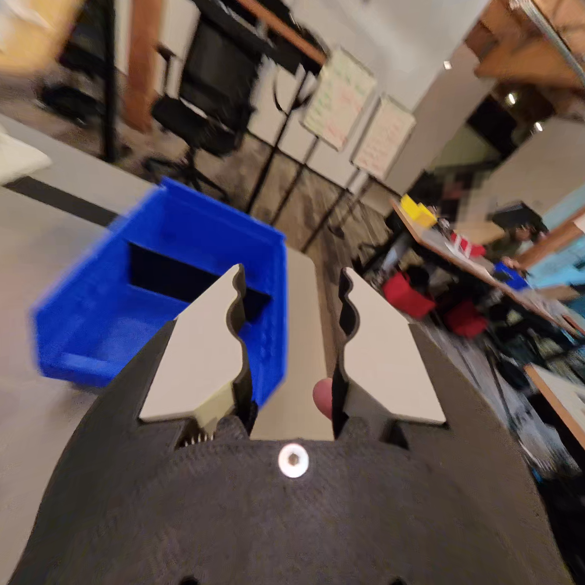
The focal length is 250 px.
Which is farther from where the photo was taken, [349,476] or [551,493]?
[551,493]

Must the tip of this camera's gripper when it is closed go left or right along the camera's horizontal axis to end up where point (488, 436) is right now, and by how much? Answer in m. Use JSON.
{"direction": "right", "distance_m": 0.046}

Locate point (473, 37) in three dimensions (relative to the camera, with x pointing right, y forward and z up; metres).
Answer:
(3.546, 4.821, 5.006)

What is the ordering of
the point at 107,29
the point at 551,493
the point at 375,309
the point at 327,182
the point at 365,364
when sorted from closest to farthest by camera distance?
the point at 365,364
the point at 375,309
the point at 551,493
the point at 107,29
the point at 327,182

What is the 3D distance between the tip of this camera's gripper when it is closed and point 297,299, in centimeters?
36.2

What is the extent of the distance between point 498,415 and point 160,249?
2886 mm

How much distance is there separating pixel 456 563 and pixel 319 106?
4.739 ft

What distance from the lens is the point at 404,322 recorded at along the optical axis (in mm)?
92

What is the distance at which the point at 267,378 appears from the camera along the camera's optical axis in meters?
0.274

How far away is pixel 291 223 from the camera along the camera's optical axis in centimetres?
261.2

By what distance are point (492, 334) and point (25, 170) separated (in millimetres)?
4100

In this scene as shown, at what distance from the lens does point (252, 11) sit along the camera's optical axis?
45.93 inches

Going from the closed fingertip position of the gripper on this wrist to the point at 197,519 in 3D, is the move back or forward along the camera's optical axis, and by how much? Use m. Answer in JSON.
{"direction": "back", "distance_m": 0.110}

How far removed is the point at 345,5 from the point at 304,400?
4.603 metres

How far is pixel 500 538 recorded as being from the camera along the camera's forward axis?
0.041m

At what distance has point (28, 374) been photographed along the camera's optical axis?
0.236m

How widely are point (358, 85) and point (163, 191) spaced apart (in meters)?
1.211

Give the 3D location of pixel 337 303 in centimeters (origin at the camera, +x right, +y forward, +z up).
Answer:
(36.9, 203.2, -9.0)

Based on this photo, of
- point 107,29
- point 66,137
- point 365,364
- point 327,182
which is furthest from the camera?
point 327,182

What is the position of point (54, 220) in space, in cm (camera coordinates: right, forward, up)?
(-34.6, 35.7, 10.5)

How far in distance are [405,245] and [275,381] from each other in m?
2.429

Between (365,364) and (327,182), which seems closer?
(365,364)

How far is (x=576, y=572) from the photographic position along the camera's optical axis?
1253mm

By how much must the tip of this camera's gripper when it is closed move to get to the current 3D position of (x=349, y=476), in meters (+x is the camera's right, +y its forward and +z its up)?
(0.011, -0.105, -0.050)

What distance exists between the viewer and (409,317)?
8.352 ft

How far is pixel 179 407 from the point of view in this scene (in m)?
0.063

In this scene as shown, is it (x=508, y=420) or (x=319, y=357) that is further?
(x=508, y=420)
